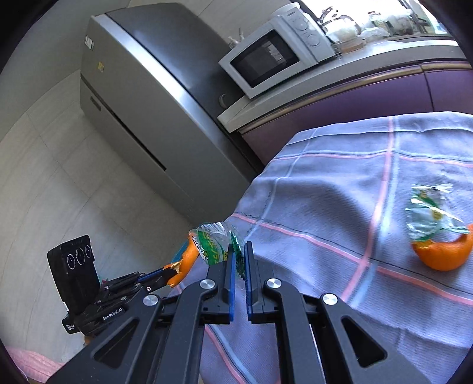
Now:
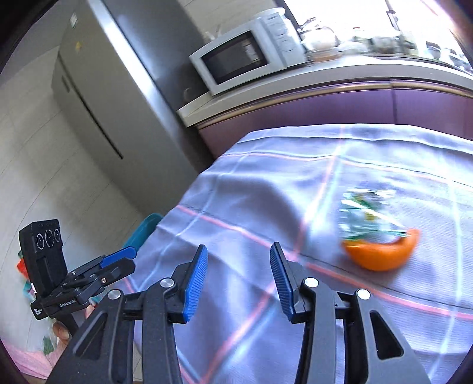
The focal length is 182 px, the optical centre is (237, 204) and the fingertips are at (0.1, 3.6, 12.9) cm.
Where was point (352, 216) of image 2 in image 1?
[417, 215]
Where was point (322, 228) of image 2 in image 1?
[391, 229]
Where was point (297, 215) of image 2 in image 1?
[365, 218]
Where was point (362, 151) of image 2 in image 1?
[414, 143]
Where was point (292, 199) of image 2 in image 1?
[357, 201]
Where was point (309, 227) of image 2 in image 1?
[378, 229]
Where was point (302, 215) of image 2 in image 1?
[370, 217]
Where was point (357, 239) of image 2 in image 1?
[425, 239]
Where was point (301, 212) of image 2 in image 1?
[370, 213]
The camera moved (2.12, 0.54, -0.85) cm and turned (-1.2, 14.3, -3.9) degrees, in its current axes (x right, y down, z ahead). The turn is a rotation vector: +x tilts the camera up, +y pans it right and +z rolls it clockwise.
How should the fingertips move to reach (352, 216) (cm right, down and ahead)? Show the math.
Same point in image 1: (417, 215)
Lens distortion: too large to triangulate
Depth: about 14.6 cm
Right of the camera: about 10.7 cm
Down from the camera: about 1.1 cm
From the fingertips = (right, down, depth) - fingertips = (10.7, 1.1, 14.6) - (0.1, 3.6, 12.9) = (10.6, -2.5, 1.7) cm
Between the fingers? no
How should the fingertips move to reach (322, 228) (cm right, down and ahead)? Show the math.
Same point in image 1: (391, 229)
Lens distortion: too large to triangulate
Depth: about 15.7 cm
Right of the camera: about 7.9 cm
Down from the camera: about 2.2 cm
From the fingertips = (right, down, depth) - fingertips = (7.9, 2.2, 15.7) - (0.1, 3.6, 12.9) = (7.8, -1.4, 2.8) cm
Between the fingers? no
